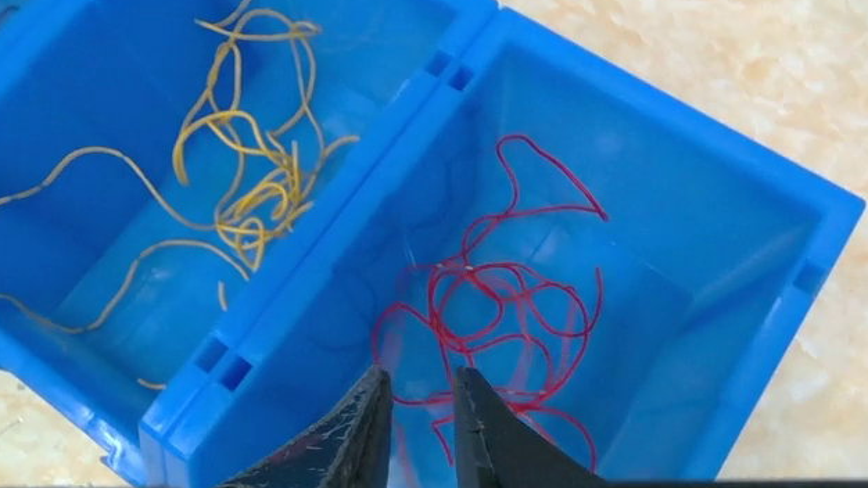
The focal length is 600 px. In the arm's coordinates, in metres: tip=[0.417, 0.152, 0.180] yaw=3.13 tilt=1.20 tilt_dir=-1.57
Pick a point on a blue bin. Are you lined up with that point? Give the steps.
Blue bin: pixel (685, 111)
Where the gripper would land if lowered vertically: (439, 439)
Error right in the image ~ 0.094 m
Error up in the image ~ 0.106 m
Image right, in the arm's axes = (cos(yaw), sin(yaw)) = (cos(3.13), sin(3.13)) = (-1.000, 0.012)
Image up, in the arm's axes = (-sin(yaw), cos(yaw)) = (-0.012, -1.000)
Move = error right * image right + error up * image up = 0.094 * (-1.000, 0.012) + 0.106 * (-0.012, -1.000) = (-0.095, -0.105) m
Goal = tip + move = (0.417, 0.152) + (-0.095, -0.105) = (0.322, 0.047) m
Distance to move = sqrt((-0.095)**2 + (-0.105)**2) = 0.142 m
Lined up (within 0.02 m)? 0.142 >= 0.02, so no
